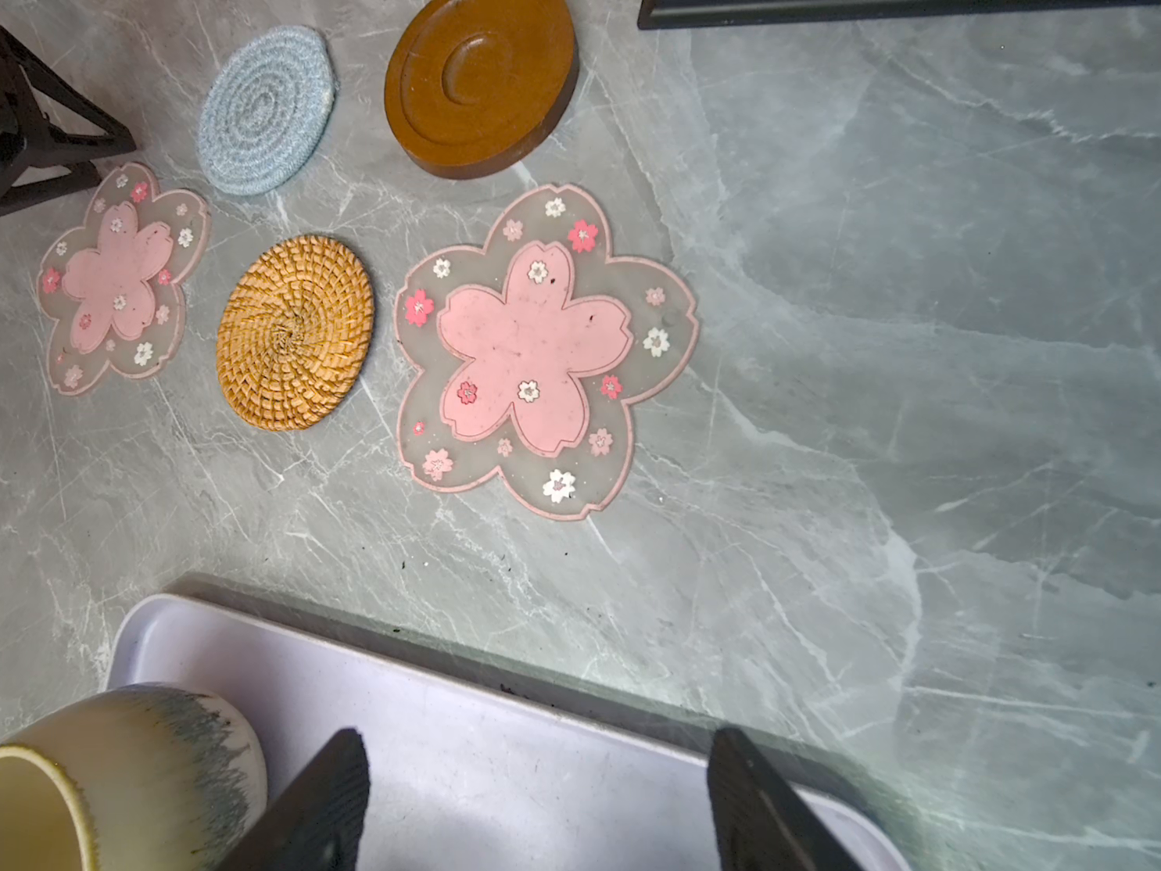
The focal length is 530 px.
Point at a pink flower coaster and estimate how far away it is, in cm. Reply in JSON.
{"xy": [546, 334], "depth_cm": 25.5}
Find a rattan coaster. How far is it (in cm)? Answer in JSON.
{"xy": [296, 324], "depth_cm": 29.7}
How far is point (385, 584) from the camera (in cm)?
26.1
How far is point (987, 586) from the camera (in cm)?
18.9
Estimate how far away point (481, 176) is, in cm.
28.0
